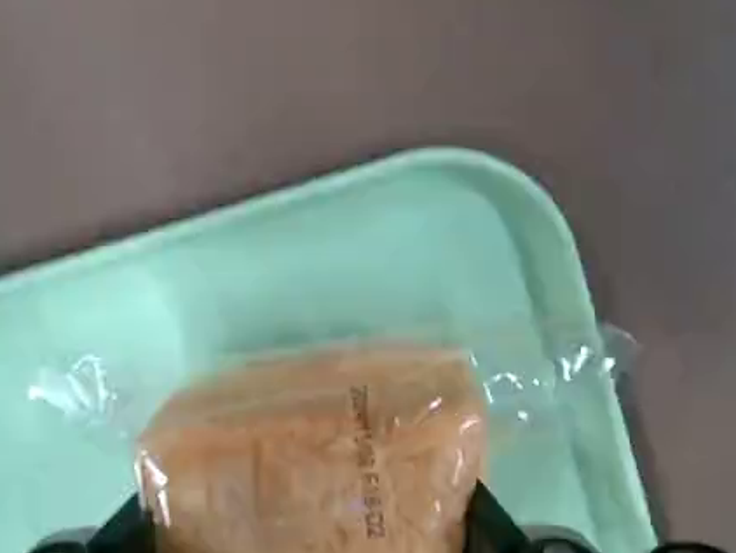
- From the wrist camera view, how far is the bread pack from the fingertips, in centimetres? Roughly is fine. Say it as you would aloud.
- two centimetres
